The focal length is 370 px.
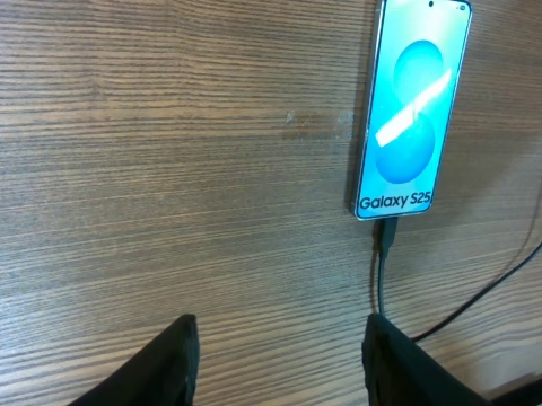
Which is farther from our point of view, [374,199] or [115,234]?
[374,199]

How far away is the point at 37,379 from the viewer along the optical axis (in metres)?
0.217

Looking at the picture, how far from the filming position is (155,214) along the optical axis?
209 mm

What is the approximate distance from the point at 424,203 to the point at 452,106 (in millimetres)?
73

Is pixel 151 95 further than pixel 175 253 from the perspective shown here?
No

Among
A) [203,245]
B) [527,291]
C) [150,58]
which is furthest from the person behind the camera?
[527,291]

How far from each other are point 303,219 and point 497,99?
18.0 cm

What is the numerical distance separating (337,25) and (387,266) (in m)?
0.185

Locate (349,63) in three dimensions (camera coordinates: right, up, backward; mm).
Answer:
(47, 84, -220)

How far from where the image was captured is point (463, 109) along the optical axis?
265mm

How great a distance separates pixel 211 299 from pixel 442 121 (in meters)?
0.199

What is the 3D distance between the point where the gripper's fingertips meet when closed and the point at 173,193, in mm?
133

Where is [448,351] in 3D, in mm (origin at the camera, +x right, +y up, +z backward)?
(185, -155, -372)

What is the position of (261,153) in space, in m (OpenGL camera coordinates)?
(-0.006, 0.029, -0.219)

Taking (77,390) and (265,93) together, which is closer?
(265,93)

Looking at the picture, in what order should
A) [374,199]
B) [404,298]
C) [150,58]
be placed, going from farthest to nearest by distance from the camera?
[404,298] → [374,199] → [150,58]

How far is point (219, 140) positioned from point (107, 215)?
0.239ft

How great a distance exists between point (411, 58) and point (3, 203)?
9.39 inches

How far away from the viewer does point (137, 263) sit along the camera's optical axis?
0.215 m

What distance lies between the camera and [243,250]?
23.8cm

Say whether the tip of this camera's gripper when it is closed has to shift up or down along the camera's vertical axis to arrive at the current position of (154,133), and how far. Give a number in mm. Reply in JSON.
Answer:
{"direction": "up", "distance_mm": 70}

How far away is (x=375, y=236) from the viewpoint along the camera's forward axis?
27.6 centimetres

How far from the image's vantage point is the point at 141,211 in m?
0.205

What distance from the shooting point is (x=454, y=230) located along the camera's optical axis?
1.012 ft

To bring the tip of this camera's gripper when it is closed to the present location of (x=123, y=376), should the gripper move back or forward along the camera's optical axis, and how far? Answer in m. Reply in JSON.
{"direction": "back", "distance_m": 0.031}

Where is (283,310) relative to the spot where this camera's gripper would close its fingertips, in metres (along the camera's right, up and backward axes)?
(0.007, -0.045, -0.173)

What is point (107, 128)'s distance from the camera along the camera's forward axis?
18.5cm
